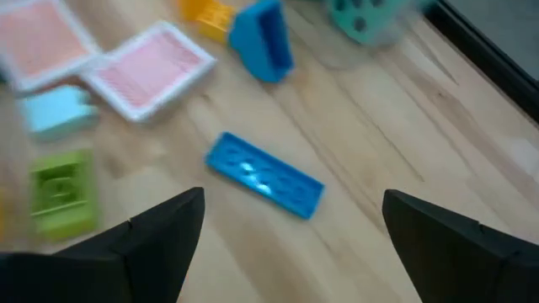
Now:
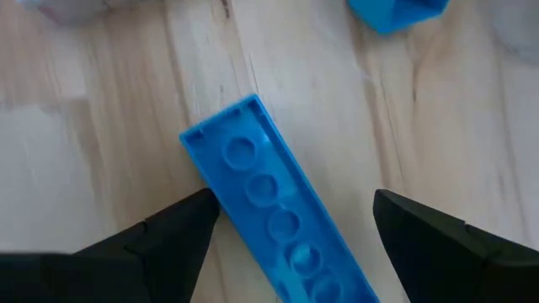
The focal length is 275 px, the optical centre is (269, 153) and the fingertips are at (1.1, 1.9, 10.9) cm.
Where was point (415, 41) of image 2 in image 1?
[293, 80]
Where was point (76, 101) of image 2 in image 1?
[160, 157]
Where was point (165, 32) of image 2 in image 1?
[187, 115]
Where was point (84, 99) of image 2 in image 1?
[163, 155]
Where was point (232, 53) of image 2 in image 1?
[216, 113]
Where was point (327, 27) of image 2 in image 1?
[252, 89]
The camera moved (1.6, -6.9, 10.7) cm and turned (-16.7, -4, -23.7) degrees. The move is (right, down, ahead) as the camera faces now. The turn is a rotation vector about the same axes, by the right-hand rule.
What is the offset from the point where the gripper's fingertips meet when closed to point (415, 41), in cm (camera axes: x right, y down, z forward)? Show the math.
In image 1: (293, 80)
Lens distortion: small
Corrected for the turn = (293, 80) rotated by (16.7, 4, 23.7) degrees = (366, 8)
Parallax in x = 366 − 415 = -49 px
Pixels from centre = 366 − 269 = 97 px
Depth = (focal length × move right − pixels from centre × move ahead) / parallax = (275 × 1.6 − 97 × 10.7) / (-49) = (440 − 1037.9) / (-49) = -597.9 / (-49) = 12.2 cm
Right of the camera = (x − centre x) × depth / focal length = (415 − 269) × 12.2 / 275 = 6.5 cm
Down from the camera = (y − centre y) × depth / focal length = (41 − 153) × 12.2 / 275 = -5.0 cm
Offset = (right, down, depth) − fingertips = (6.5, -5.0, 12.2) − (1.1, 1.9, 10.9) = (5.4, -6.9, 1.3) cm
Would the fingertips close on that exact spot? no
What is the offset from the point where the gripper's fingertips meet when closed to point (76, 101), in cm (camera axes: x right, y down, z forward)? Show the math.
In image 1: (160, 157)
Lens distortion: small
Corrected for the turn = (160, 157) rotated by (16.7, 4, 23.7) degrees = (200, 35)
Parallax in x = 200 − 76 = 124 px
Pixels from centre = 200 − 269 = -69 px
Depth = (focal length × move right − pixels from centre × move ahead) / parallax = (275 × 1.6 − (-69) × 10.7) / 124 = (440 − (-738.3)) / 124 = 1178.3 / 124 = 9.5 cm
Right of the camera = (x − centre x) × depth / focal length = (76 − 269) × 9.5 / 275 = -6.7 cm
Down from the camera = (y − centre y) × depth / focal length = (101 − 153) × 9.5 / 275 = -1.8 cm
Offset = (right, down, depth) − fingertips = (-6.7, -1.8, 9.5) − (1.1, 1.9, 10.9) = (-7.8, -3.7, -1.4) cm
Would the fingertips close on that exact spot? no
